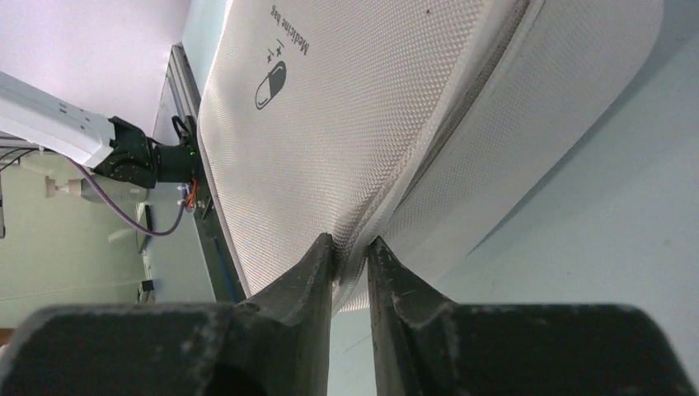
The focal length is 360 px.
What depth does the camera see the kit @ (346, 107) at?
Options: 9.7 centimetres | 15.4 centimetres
15.4 centimetres
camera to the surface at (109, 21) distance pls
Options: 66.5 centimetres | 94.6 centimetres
66.5 centimetres
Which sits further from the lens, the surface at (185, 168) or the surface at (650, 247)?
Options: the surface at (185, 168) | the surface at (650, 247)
the surface at (185, 168)
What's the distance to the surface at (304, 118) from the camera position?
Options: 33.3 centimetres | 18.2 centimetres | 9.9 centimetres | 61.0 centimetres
18.2 centimetres
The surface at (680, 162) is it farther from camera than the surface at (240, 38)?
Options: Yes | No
No
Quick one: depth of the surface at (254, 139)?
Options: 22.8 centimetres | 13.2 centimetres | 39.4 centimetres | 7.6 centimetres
22.8 centimetres
